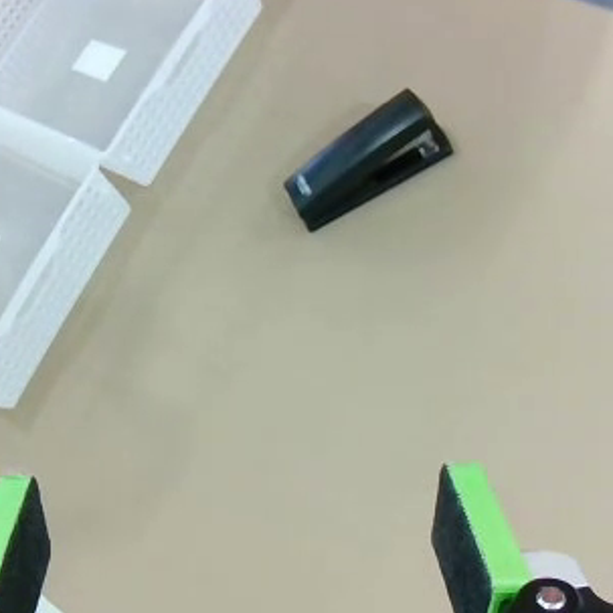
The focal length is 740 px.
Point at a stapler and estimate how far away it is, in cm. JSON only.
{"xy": [371, 158], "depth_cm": 47.9}
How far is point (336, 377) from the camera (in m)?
0.484
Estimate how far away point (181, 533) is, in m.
0.488
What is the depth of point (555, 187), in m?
0.467
